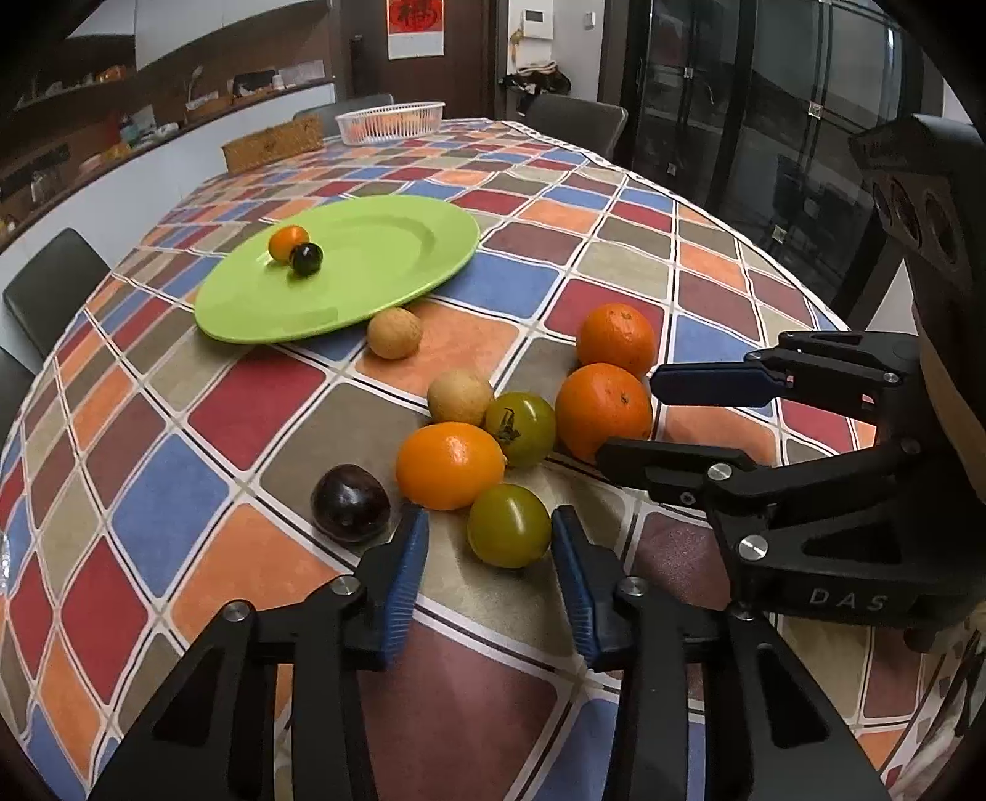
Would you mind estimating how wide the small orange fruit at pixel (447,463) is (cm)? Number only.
3.7

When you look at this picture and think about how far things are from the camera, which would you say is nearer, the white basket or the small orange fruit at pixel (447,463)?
small orange fruit

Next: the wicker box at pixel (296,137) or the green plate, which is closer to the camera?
green plate

